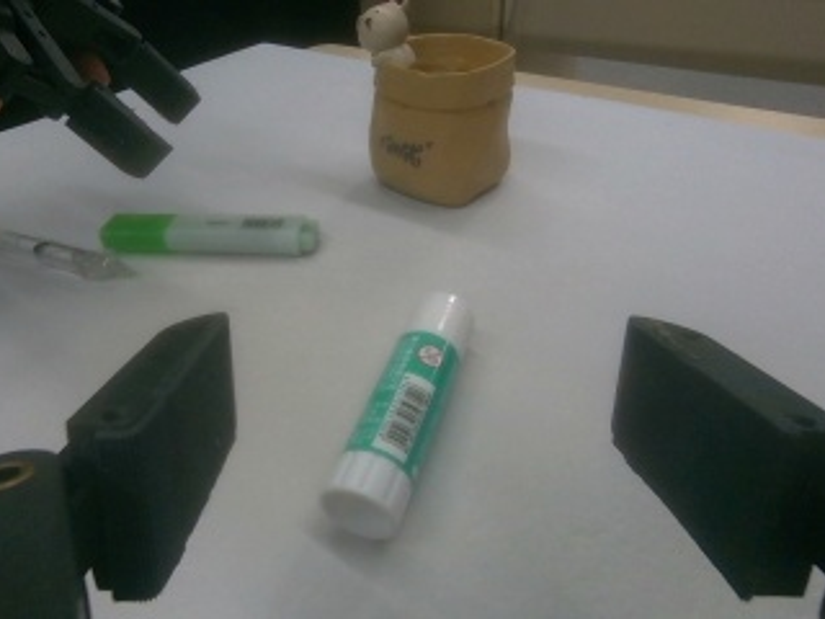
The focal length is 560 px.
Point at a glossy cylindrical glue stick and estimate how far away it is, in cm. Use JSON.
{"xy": [403, 411], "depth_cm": 18.1}
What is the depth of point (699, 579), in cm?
15.9
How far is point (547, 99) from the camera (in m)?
0.457
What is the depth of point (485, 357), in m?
0.234
